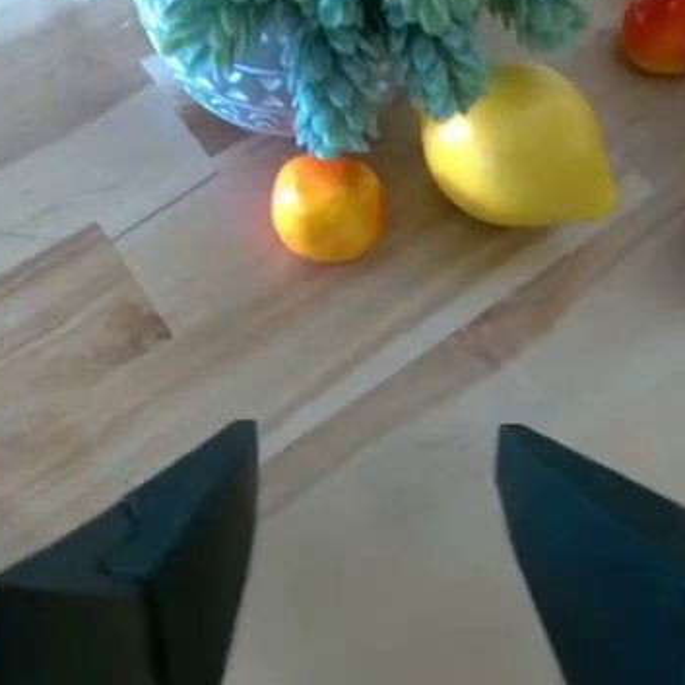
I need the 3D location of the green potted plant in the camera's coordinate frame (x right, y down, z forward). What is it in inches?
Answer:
(0.3, -2.6, 5.2)
